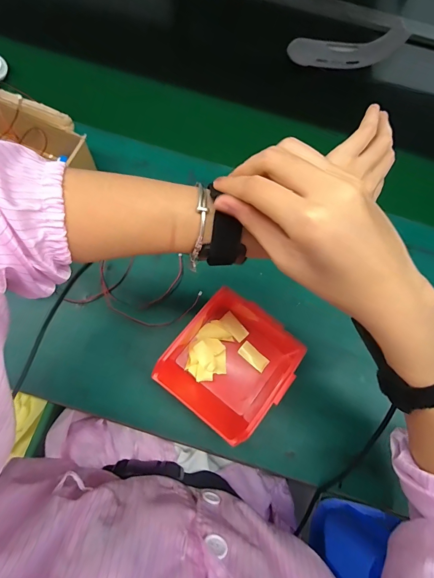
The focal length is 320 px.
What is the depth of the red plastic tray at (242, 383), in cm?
38.5
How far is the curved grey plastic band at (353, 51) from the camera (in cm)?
56.8
